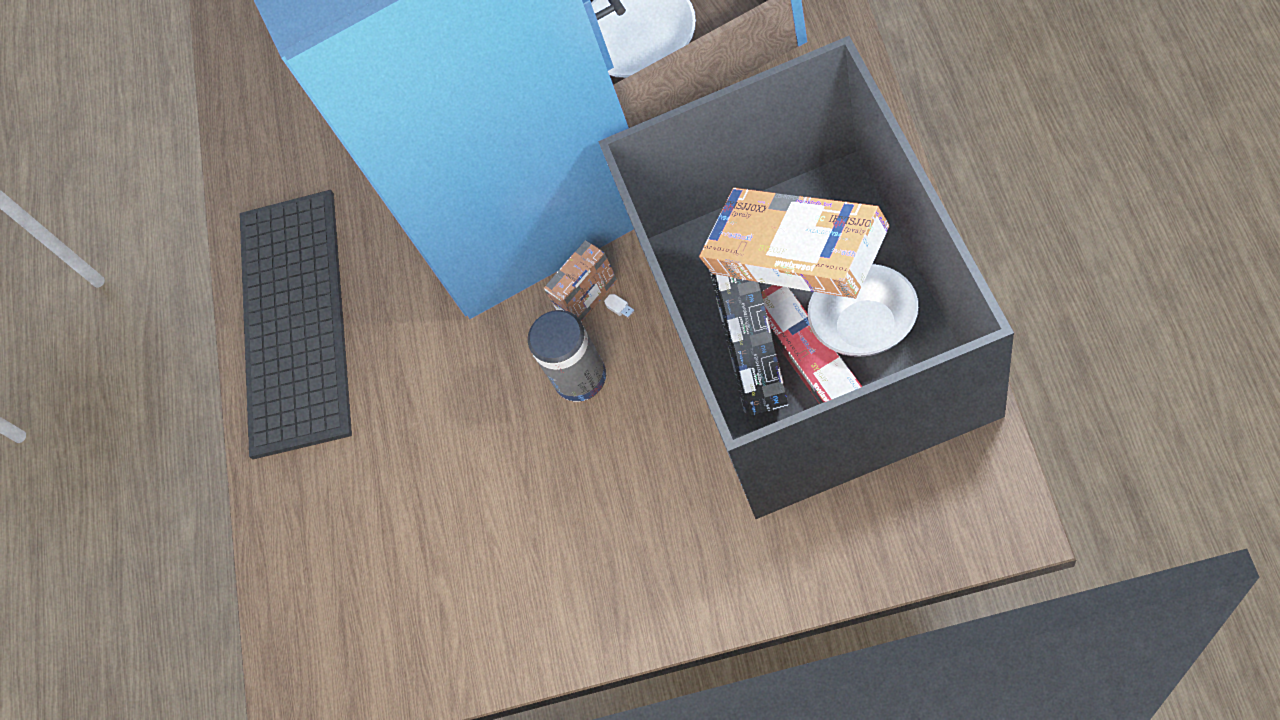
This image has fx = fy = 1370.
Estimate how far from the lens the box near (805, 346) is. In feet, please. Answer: 5.1 ft from the camera.
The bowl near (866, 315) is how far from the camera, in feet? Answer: It's roughly 5.2 ft from the lens.
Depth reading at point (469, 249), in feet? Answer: Its depth is about 5.2 ft.
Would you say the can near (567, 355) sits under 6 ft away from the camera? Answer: Yes
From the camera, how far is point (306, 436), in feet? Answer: Around 5.5 ft.
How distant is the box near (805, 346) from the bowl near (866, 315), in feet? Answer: They're about 0.3 ft apart.
